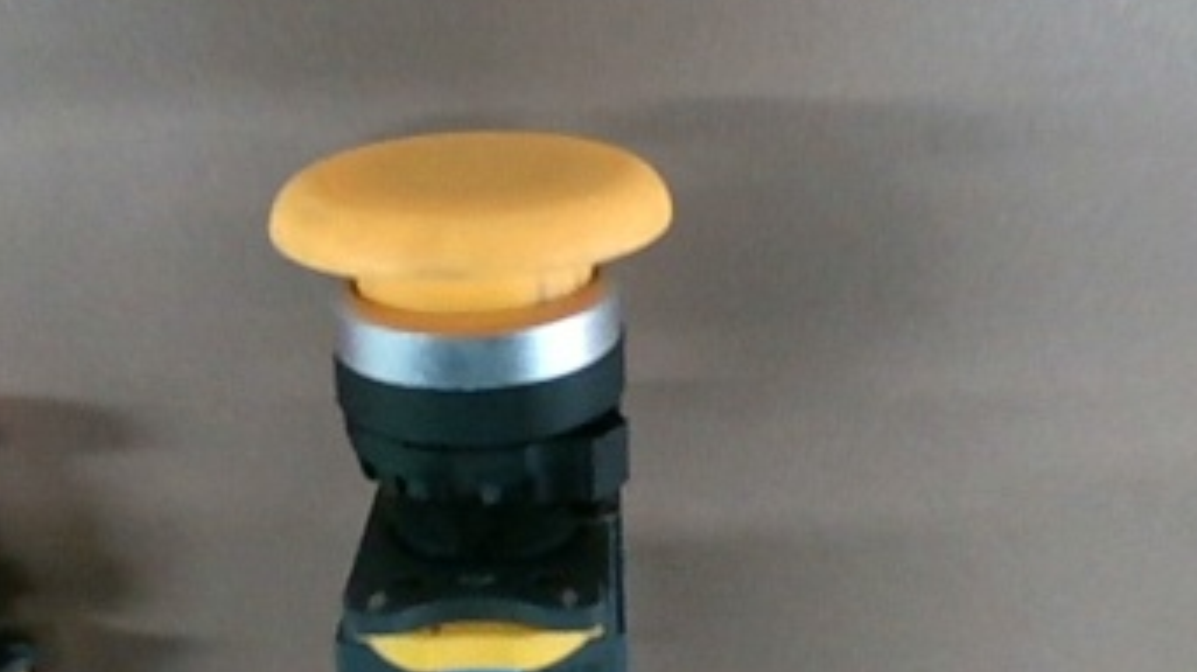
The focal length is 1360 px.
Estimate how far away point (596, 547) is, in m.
0.141
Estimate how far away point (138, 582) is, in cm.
20.4
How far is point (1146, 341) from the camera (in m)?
0.181
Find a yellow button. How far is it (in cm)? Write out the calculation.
Position in the image: (446, 222)
Edges: (271, 224), (670, 224)
Apparent span = 670 - 271 = 399 px
True span ≈ 4.3 cm
Depth = focal length × true span / apparent span = 1360 × 4.3 / 399 = 14.7 cm
